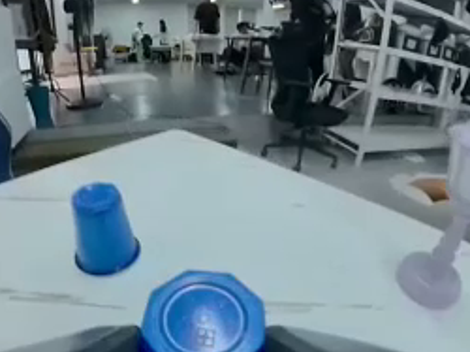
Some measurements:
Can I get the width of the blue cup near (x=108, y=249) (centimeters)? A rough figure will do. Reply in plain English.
In reality, the blue cup near (x=108, y=249) is 5 centimeters wide.
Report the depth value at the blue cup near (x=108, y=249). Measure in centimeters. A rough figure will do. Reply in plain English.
The range from the camera to the blue cup near (x=108, y=249) is 27 centimeters.
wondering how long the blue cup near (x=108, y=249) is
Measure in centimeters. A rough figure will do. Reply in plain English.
The estimated length of the blue cup near (x=108, y=249) is 9 centimeters.
